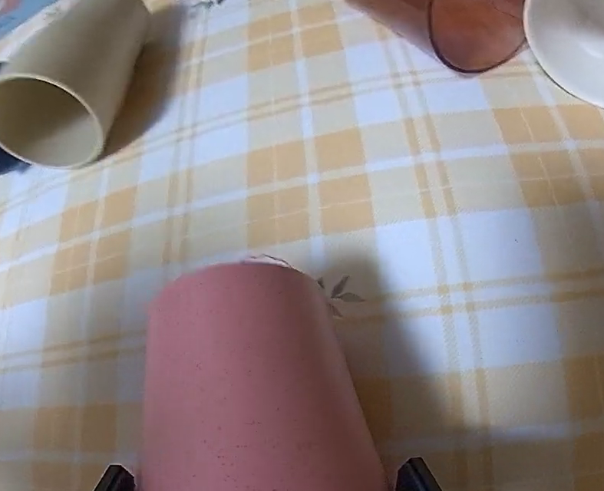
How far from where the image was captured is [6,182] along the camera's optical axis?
0.891 ft

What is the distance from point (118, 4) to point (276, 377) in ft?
0.81

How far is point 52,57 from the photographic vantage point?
0.20 m

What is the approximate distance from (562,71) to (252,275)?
0.539 feet

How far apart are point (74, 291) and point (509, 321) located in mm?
186

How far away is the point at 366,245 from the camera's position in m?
0.17

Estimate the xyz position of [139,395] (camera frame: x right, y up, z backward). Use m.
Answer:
(-0.063, -0.057, -0.170)

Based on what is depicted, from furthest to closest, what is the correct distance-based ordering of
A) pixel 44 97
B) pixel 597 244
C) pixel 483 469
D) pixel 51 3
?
pixel 51 3, pixel 44 97, pixel 597 244, pixel 483 469

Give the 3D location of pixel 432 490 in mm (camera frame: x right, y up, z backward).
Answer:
(29, -51, -89)

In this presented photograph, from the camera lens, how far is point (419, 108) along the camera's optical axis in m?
0.20

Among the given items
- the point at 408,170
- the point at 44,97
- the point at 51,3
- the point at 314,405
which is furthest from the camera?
the point at 51,3

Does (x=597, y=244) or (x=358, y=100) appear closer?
(x=597, y=244)

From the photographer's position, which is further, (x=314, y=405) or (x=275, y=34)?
(x=275, y=34)

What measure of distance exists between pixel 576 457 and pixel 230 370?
0.11m

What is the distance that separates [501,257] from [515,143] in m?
0.05

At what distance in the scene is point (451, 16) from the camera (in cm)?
18.3

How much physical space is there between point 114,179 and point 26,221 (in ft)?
0.21

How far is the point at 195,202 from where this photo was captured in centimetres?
20.5

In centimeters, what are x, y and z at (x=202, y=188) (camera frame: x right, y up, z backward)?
(-4.3, 2.6, -20.8)

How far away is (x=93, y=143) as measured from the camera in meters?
0.24

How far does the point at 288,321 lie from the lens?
0.351ft

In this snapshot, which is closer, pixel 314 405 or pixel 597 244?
pixel 314 405

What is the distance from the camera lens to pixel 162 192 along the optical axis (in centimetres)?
21.5
